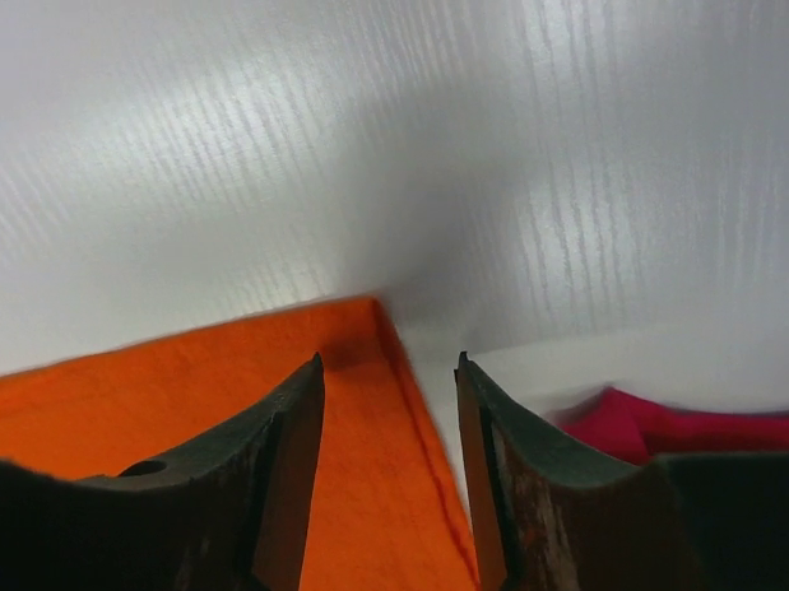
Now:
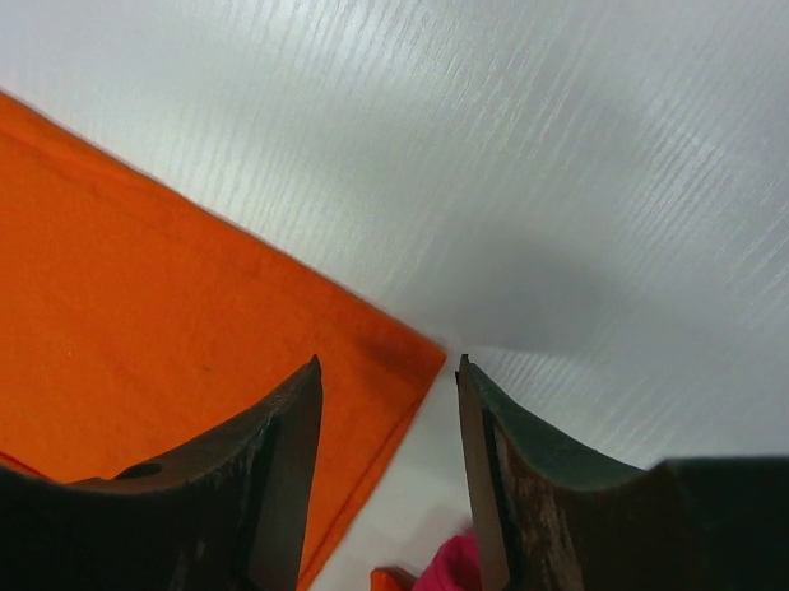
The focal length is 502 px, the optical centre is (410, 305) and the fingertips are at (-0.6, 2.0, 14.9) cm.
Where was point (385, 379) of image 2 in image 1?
[358, 370]
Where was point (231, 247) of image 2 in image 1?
[151, 360]
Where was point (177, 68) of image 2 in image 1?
out of view
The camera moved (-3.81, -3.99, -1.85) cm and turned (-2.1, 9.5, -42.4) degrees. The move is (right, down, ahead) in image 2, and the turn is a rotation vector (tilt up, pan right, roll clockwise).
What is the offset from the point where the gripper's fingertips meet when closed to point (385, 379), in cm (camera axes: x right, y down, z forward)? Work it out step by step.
Same point in image 1: (358, 370)
Lens distortion: small
Corrected for the turn = (358, 370) rotated by (2.1, -9.5, 42.4) degrees = (254, 271)
Parallax in x = 254 − 385 = -131 px
Pixels from centre = 254 − 410 = -156 px
Depth = (focal length × move right − pixels from centre × move ahead) ÷ parallax = (502 × (-3.81) − (-156) × (-1.85)) ÷ (-131) = (-1912.62 − 288.6) ÷ (-131) = -2201.22 ÷ (-131) = 16.8 cm
Right of the camera = (x − centre x) × depth ÷ focal length = (385 − 410) × 16.8 ÷ 502 = -0.8 cm
Down from the camera = (y − centre y) × depth ÷ focal length = (379 − 305) × 16.8 ÷ 502 = 2.5 cm
Offset = (right, down, depth) − fingertips = (-0.8, 2.5, 16.8) − (-0.6, 2.0, 14.9) = (-0.2, 0.5, 1.9) cm
Between the fingers? maybe
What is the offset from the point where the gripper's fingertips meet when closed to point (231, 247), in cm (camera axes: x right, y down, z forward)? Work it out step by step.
Same point in image 1: (151, 360)
Lens distortion: small
Corrected for the turn = (151, 360) rotated by (2.1, -9.5, 42.4) degrees = (83, 107)
Parallax in x = 83 − 231 = -148 px
Pixels from centre = 83 − 410 = -327 px
Depth = (focal length × move right − pixels from centre × move ahead) ÷ parallax = (502 × (-3.81) − (-327) × (-1.85)) ÷ (-148) = (-1912.62 − 604.95) ÷ (-148) = -2517.57 ÷ (-148) = 17.0 cm
Right of the camera = (x − centre x) × depth ÷ focal length = (231 − 410) × 17.0 ÷ 502 = -6.1 cm
Down from the camera = (y − centre y) × depth ÷ focal length = (247 − 305) × 17.0 ÷ 502 = -2.0 cm
Offset = (right, down, depth) − fingertips = (-6.1, -2.0, 17.0) − (-0.6, 2.0, 14.9) = (-5.5, -4.0, 2.1) cm
Between the fingers? no
